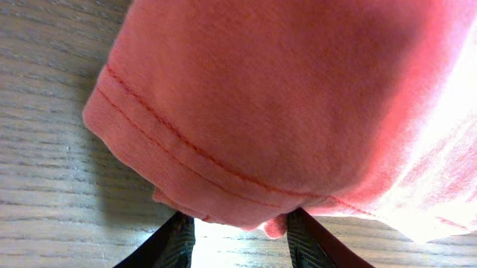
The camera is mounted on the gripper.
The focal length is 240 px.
the fabric at x=279, y=106 vertical alignment error from the gripper's centerline, hand camera - up: 47 mm
the fabric at x=279, y=106 left-right relation to gripper - right
the fabric at x=279, y=106 z distance from camera - 75 mm
